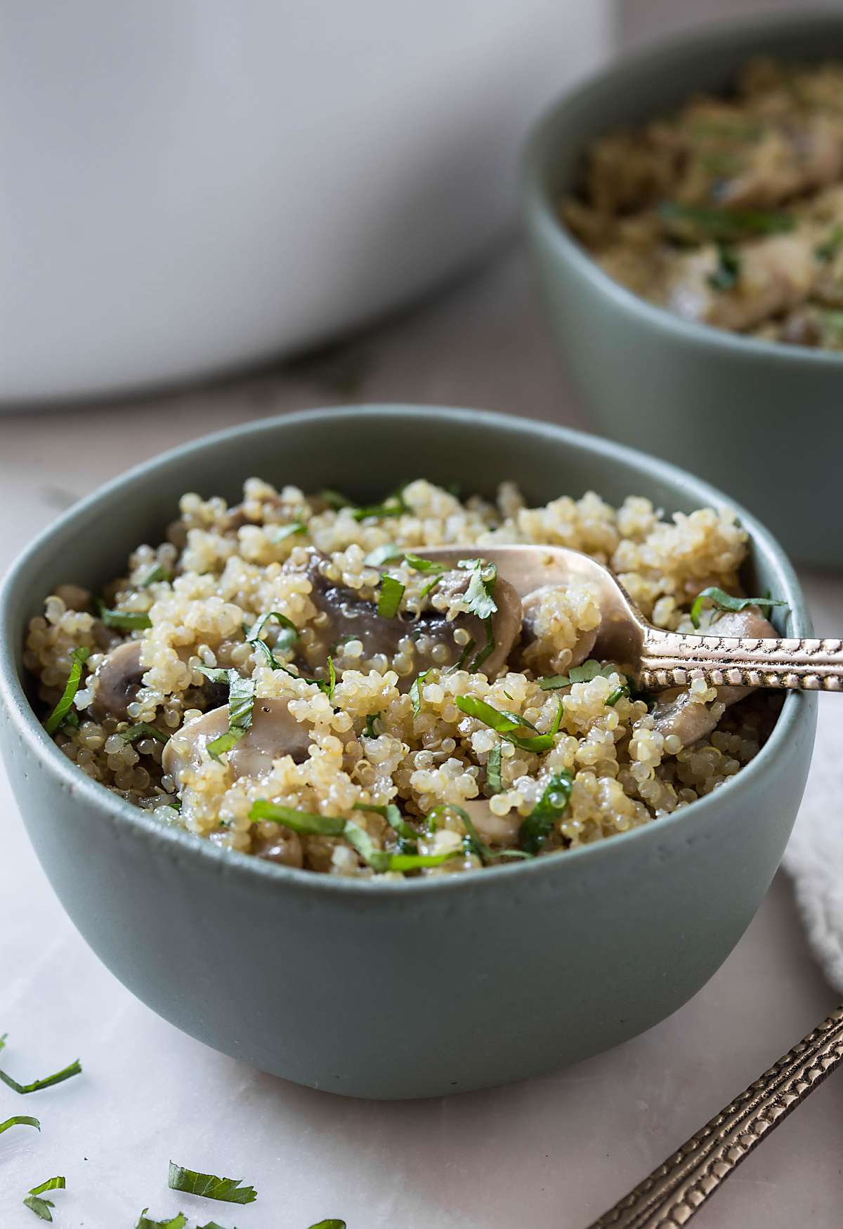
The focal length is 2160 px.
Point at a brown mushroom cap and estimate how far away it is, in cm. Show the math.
Location: (247, 747)
Edge pixels: (164, 751), (308, 730)
Size in pixels = √((308 − 164)² + (751 − 730)²) = 146 px
Physical size ≈ 2.2 cm
Depth = focal length × physical size / size in pixels = 2160 × 2.2 / 146 = 32.5 cm
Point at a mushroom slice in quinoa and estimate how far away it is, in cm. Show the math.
Location: (421, 626)
Edge pixels: (317, 609), (516, 633)
Size in pixels = √((516 − 317)² + (633 − 609)²) = 200 px
Physical size ≈ 3.2 cm
Depth = focal length × physical size / size in pixels = 2160 × 3.2 / 200 = 34.6 cm
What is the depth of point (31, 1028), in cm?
34.5
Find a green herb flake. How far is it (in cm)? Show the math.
Location: (728, 602)
Edge pixels: (693, 604), (785, 602)
Size in pixels = √((785 − 693)² + (604 − 602)²) = 92 px
Physical size ≈ 1.5 cm
Depth = focal length × physical size / size in pixels = 2160 × 1.5 / 92 = 35.2 cm
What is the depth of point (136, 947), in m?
0.309
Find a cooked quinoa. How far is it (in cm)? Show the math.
Location: (393, 681)
Edge pixels: (24, 663), (774, 706)
Size in pixels = √((774 − 24)² + (706 − 663)²) = 751 px
Physical size ≈ 11.6 cm
Depth = focal length × physical size / size in pixels = 2160 × 11.6 / 751 = 33.4 cm
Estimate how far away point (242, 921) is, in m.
0.294
